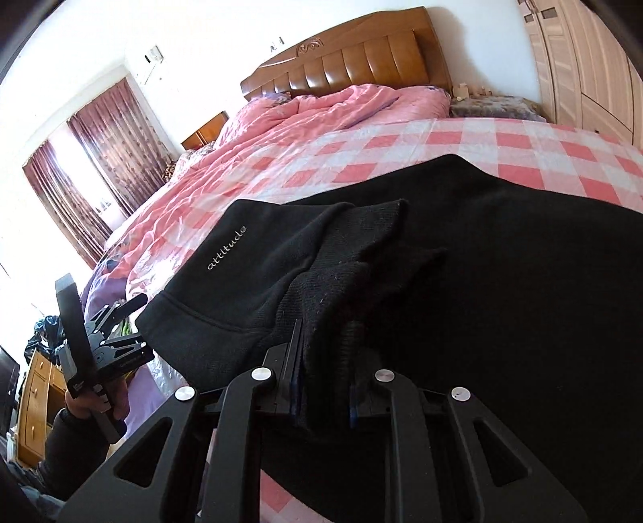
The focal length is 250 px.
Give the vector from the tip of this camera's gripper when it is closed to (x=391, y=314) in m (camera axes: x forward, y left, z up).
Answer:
(0.013, -0.039, 0.007)

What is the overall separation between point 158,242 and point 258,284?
19.25 inches

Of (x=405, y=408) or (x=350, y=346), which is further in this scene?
(x=350, y=346)

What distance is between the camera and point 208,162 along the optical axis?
1240mm

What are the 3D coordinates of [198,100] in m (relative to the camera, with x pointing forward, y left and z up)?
(2.346, 1.615, 2.118)

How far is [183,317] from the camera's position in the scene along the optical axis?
8.06 inches

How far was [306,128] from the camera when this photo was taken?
0.919 meters

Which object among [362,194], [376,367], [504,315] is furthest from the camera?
[362,194]

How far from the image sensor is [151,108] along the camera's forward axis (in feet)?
9.441

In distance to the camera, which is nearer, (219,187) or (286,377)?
(286,377)

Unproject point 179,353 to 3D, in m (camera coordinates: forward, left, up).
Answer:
(0.175, 0.124, -0.075)

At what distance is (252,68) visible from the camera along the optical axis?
67.94 inches

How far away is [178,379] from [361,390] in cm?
23.9

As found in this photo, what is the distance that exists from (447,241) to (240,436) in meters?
0.175

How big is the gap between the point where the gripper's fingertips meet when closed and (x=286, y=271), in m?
0.078

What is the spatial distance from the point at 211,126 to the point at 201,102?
0.380 metres

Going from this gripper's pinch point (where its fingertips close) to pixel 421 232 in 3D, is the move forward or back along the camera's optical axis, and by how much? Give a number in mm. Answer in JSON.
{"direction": "forward", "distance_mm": 58}

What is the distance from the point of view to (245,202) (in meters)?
0.295

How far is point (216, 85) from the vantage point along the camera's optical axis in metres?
2.052

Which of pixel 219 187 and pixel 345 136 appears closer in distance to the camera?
pixel 345 136

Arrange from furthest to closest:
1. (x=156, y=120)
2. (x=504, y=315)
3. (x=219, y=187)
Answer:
(x=156, y=120) → (x=219, y=187) → (x=504, y=315)

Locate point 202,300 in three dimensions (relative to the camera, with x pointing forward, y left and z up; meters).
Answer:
(0.213, 0.115, -0.033)

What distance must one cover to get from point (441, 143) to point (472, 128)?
82 mm

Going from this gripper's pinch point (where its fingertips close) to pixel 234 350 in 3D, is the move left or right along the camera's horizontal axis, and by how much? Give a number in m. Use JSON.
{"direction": "left", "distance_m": 0.065}

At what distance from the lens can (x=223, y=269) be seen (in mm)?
235

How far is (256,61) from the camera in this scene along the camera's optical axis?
64.69 inches

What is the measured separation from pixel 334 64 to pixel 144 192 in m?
3.764
